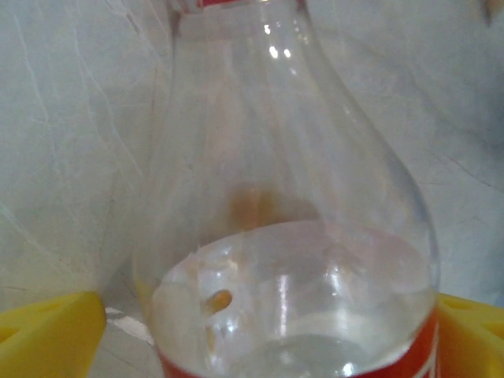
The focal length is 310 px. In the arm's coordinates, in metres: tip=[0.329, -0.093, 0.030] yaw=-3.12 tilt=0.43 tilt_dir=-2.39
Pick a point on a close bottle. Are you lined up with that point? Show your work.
Close bottle: at (266, 124)
Spot straight below the gripper: (239, 290)
Gap right in the image: about 0.009 m
Gap up in the image: about 0.054 m
Image right, in the arm's axes = (cos(yaw), sin(yaw)) = (cos(-3.12), sin(-3.12)) = (-1.000, -0.022)
Image up, in the arm's axes = (-sin(yaw), cos(yaw)) = (0.022, -1.000)
Move = gap right * image right + gap up * image up = 0.009 * (-1.000, -0.022) + 0.054 * (0.022, -1.000) = (-0.008, -0.054) m
New position = tip + move = (0.329, -0.093) + (-0.008, -0.054) = (0.321, -0.147) m
Length of the move = sqrt((-0.008)^2 + (-0.054)^2) = 0.055 m
Lined up (within 0.02 m)? 0.055 >= 0.02, so no
